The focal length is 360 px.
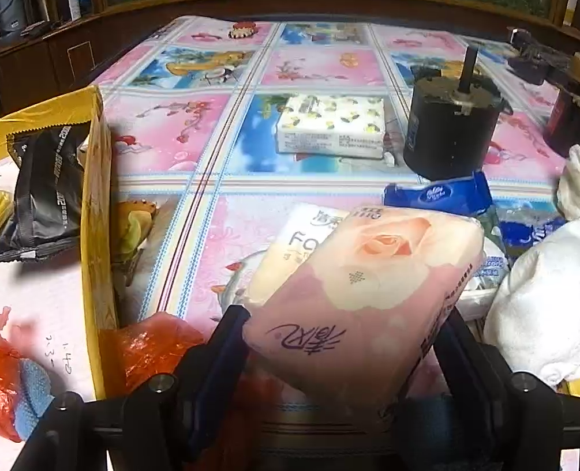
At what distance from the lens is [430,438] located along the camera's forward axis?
0.373ft

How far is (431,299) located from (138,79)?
390 mm

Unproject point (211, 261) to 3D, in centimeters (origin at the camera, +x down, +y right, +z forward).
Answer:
(1.4, -4.2, 18.4)

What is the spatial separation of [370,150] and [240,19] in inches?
18.95

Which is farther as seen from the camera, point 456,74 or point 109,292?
point 456,74

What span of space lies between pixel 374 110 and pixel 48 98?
4.849 ft

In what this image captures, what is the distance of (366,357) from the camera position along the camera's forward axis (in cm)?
8.5

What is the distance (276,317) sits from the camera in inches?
4.27

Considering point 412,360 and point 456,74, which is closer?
point 412,360

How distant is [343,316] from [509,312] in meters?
0.053

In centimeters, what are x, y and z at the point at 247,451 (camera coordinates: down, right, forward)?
(6.9, -1.6, 9.9)

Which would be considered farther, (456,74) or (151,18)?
(151,18)

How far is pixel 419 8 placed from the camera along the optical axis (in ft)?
3.283

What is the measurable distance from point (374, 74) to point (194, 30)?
31.5 centimetres

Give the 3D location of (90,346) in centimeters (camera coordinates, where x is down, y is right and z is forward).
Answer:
(3.7, -6.8, 10.2)

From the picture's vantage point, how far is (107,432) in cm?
6.8

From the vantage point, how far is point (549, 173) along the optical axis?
22.6cm

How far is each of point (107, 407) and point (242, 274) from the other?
0.355 feet

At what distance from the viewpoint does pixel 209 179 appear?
231 mm

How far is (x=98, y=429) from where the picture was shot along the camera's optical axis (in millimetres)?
68

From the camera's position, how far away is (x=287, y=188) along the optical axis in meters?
0.222

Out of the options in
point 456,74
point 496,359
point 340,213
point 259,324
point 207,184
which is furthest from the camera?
point 456,74

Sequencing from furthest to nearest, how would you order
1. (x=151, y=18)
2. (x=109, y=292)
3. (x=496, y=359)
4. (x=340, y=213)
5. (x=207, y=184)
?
(x=151, y=18)
(x=207, y=184)
(x=340, y=213)
(x=109, y=292)
(x=496, y=359)
